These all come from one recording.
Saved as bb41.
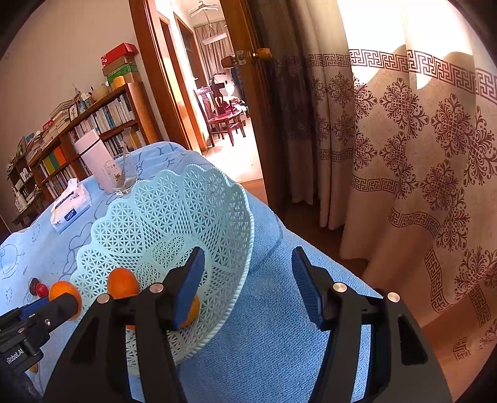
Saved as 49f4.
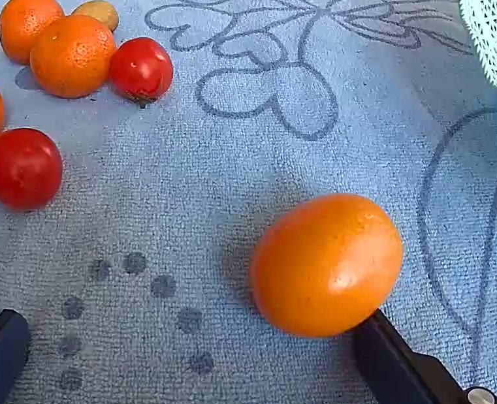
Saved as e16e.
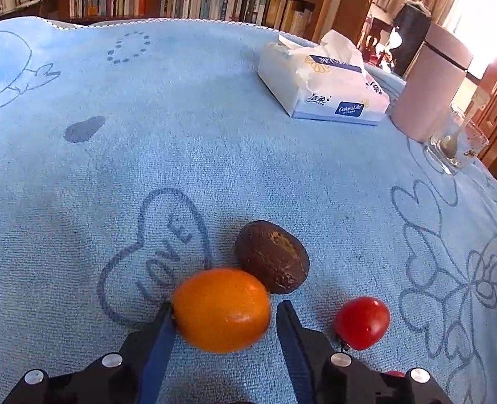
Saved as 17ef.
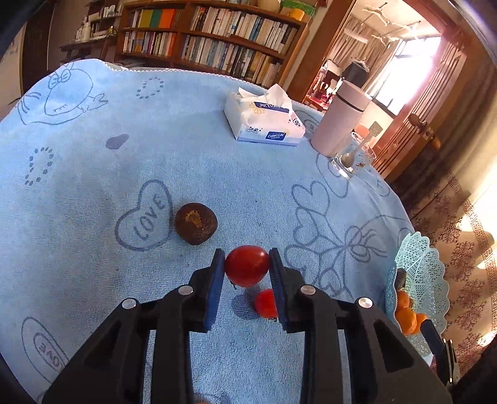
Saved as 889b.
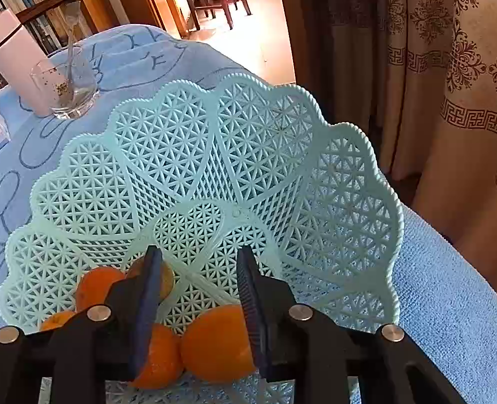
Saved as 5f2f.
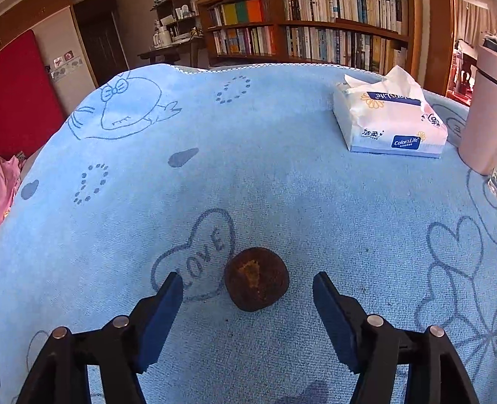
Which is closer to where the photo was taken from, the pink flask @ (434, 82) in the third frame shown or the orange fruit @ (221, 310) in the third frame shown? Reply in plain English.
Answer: For the pink flask @ (434, 82) in the third frame shown versus the orange fruit @ (221, 310) in the third frame shown, closer to the camera is the orange fruit.
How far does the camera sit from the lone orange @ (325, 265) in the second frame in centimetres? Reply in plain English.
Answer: The camera sees the lone orange @ (325, 265) in the second frame at a depth of 9.3 centimeters.
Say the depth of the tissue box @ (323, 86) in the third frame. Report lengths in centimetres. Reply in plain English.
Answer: Along the camera's viewing axis, the tissue box @ (323, 86) in the third frame is 22.9 centimeters out.
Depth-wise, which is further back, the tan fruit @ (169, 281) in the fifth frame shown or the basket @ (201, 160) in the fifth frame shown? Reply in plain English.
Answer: Between the tan fruit @ (169, 281) in the fifth frame shown and the basket @ (201, 160) in the fifth frame shown, the one lying at greater depth is the basket.
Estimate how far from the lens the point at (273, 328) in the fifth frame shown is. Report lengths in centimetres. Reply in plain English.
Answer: Along the camera's viewing axis, the point at (273, 328) in the fifth frame shown is 7.6 centimeters out.
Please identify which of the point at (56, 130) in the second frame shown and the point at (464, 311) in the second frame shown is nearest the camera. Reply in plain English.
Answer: Weighing the point at (56, 130) in the second frame shown against the point at (464, 311) in the second frame shown for camera distance, the nearer is the point at (464, 311) in the second frame shown.
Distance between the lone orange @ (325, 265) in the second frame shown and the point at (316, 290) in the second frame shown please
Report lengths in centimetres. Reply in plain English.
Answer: The real-world distance between the lone orange @ (325, 265) in the second frame shown and the point at (316, 290) in the second frame shown is approximately 0.6 centimeters.
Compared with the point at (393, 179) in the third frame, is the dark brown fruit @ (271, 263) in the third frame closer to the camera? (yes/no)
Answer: Yes
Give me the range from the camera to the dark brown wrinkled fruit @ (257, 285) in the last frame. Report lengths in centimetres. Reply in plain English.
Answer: Seen from the camera, the dark brown wrinkled fruit @ (257, 285) in the last frame lies at a depth of 12.3 centimeters.
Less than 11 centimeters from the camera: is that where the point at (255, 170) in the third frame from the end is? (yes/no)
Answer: No
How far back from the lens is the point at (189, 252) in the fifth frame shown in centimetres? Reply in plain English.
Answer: Relative to the camera, the point at (189, 252) in the fifth frame shown sits at a depth of 18.0 centimeters.
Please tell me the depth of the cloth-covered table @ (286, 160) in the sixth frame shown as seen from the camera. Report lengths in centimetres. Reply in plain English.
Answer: The photo places the cloth-covered table @ (286, 160) in the sixth frame shown at a depth of 21.3 centimeters.
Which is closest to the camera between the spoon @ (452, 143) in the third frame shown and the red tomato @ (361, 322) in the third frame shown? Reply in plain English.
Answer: Looking at the spoon @ (452, 143) in the third frame shown and the red tomato @ (361, 322) in the third frame shown, what sits nearer the lens is the red tomato.
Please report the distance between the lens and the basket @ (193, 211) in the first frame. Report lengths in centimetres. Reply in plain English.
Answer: The camera is separated from the basket @ (193, 211) in the first frame by 20.8 centimeters.
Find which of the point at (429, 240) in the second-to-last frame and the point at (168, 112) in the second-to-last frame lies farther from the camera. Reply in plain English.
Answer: As for the point at (429, 240) in the second-to-last frame and the point at (168, 112) in the second-to-last frame, the farther away is the point at (168, 112) in the second-to-last frame.
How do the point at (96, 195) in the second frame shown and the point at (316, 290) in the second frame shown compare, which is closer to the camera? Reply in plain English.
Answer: Between the point at (316, 290) in the second frame shown and the point at (96, 195) in the second frame shown, the nearer to the camera turns out to be the point at (316, 290) in the second frame shown.
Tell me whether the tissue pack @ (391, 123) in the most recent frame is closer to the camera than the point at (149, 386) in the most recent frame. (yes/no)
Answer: No
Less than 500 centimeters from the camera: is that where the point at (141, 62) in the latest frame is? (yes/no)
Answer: Yes
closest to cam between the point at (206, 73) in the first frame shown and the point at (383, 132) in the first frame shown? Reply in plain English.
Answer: Of the two, the point at (206, 73) in the first frame shown and the point at (383, 132) in the first frame shown, the one nearest the camera is the point at (383, 132) in the first frame shown.
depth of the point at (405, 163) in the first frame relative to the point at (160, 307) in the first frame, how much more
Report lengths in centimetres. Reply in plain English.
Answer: With the point at (160, 307) in the first frame set to zero depth, the point at (405, 163) in the first frame sits at 24.8 centimeters.
